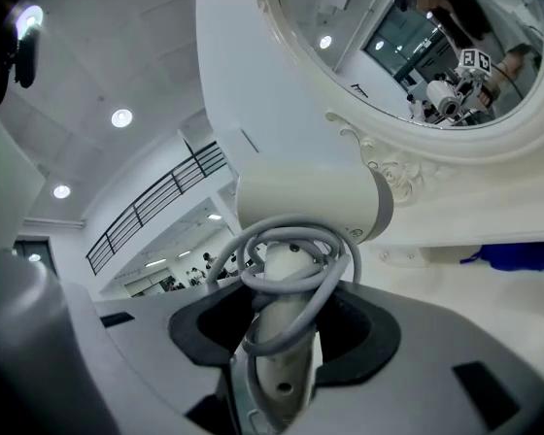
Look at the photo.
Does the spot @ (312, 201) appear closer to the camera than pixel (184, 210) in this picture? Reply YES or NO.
YES.
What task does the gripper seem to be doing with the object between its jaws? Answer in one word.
Grasping
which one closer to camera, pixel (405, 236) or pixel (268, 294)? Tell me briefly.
pixel (268, 294)
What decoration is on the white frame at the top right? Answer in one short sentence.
It has raised, curling ornamental carvings.
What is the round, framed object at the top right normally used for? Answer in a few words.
Seeing your reflection
